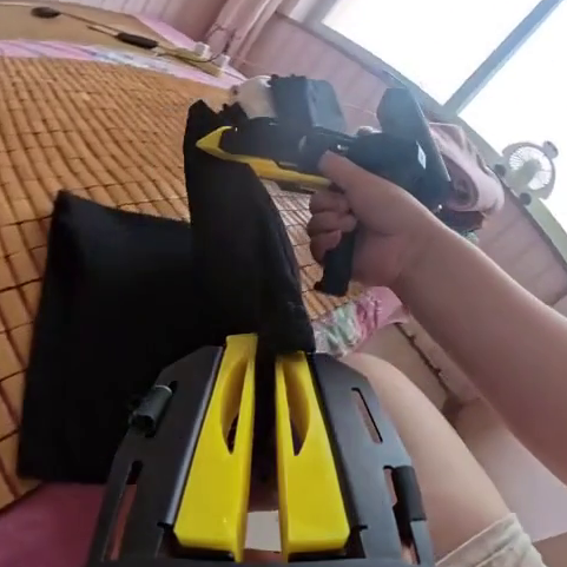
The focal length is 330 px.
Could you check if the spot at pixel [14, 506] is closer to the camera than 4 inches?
no
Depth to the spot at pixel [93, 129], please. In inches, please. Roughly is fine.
20 inches
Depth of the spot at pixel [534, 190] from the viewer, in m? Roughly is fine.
1.40 metres
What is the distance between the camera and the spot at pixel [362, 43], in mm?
1879 millimetres
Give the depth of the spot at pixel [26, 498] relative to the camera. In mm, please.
155 millimetres
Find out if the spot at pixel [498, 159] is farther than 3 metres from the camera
no
